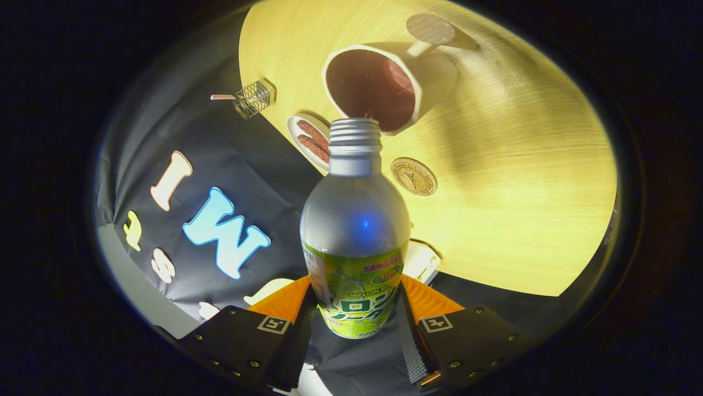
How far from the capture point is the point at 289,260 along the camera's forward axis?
26.03 inches

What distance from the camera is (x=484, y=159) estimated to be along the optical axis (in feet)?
0.63

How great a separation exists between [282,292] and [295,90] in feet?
1.43

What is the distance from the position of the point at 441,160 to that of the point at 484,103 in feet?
0.43

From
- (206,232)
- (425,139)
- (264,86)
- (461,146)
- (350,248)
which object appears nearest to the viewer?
(350,248)

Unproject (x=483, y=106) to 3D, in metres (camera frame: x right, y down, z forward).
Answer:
(0.140, -0.124, 0.132)

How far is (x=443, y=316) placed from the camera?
0.07 m

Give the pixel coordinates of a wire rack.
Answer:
[254,98]

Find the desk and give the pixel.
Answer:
[522,181]

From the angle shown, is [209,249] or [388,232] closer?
[388,232]

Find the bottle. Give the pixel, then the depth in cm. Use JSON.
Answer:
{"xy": [356, 236], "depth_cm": 7.9}

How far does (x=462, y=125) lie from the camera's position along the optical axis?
0.570 feet

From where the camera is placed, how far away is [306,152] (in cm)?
51.6

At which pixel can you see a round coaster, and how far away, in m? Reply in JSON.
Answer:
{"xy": [413, 176], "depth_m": 0.315}

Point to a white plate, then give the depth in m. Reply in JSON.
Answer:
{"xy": [295, 132], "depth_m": 0.462}

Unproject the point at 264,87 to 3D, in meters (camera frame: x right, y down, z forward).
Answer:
(-0.239, -0.349, 0.322)

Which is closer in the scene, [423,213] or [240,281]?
[423,213]

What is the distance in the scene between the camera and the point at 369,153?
85 millimetres

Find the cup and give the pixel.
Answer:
(434,77)

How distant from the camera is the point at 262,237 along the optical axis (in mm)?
629

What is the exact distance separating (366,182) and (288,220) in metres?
0.64

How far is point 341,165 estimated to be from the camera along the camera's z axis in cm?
8.6

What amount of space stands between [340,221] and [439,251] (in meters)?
0.50
